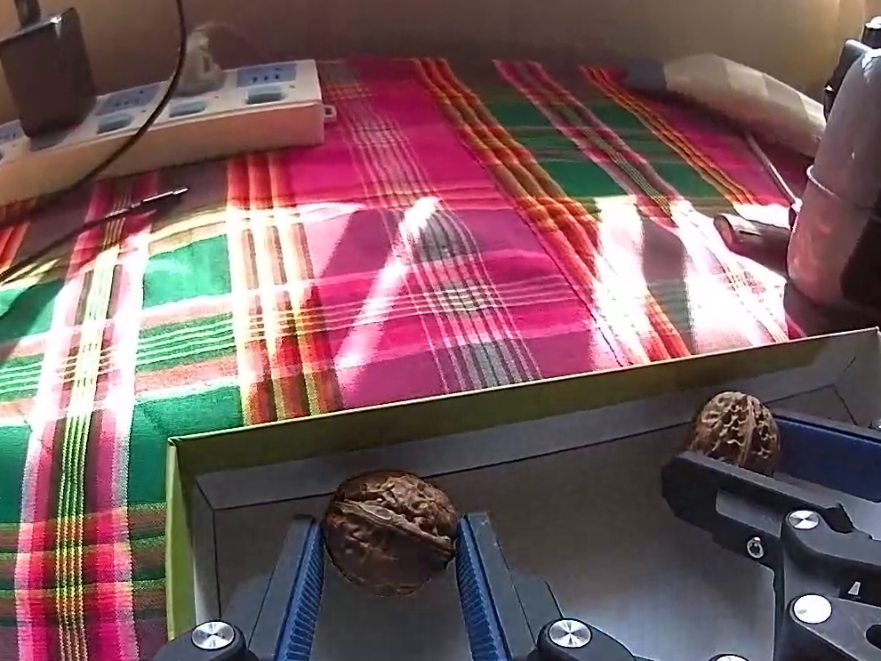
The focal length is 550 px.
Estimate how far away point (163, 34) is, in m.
0.33
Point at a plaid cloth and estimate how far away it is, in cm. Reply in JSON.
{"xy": [504, 221], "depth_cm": 22.6}
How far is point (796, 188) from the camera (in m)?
0.28
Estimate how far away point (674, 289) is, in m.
0.20
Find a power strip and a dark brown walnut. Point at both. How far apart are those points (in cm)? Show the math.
Power strip: at (272, 104), depth ≈ 24.3 cm
Dark brown walnut: at (390, 526), depth ≈ 11.4 cm
Difference across the image ≈ 18.1 cm
Depth difference = 24.3 - 11.4 = 12.9 cm
Distance = √(difference across the image² + depth difference²) = √(18.1² + 12.9²) = 22.2 cm
